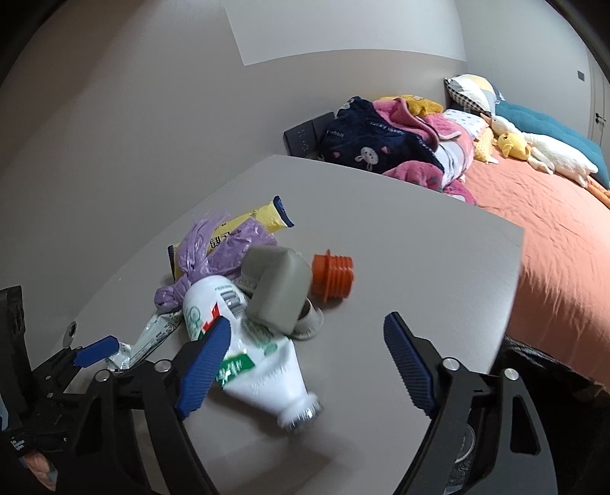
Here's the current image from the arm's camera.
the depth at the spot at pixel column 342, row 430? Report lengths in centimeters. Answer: About 12.7 centimeters
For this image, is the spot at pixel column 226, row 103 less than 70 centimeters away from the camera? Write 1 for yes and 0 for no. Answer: 1
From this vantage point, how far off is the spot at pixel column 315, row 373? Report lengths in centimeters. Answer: About 16.2 centimeters
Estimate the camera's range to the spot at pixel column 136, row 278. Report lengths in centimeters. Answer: About 30.2 centimeters
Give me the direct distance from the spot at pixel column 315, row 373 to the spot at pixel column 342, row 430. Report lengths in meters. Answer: About 0.050 meters
